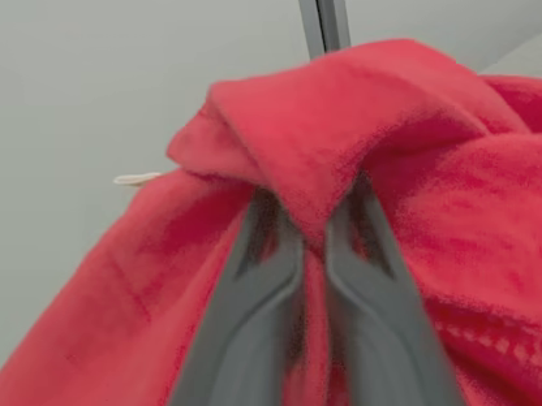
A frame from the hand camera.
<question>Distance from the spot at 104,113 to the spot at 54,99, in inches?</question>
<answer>Approximately 2.1 in</answer>
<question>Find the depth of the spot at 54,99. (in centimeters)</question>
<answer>Approximately 60.4 cm</answer>
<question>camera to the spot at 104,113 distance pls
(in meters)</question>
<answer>Approximately 0.640 m</answer>
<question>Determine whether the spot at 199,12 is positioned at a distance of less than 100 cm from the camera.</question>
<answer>Yes</answer>
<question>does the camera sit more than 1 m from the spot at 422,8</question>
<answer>No</answer>
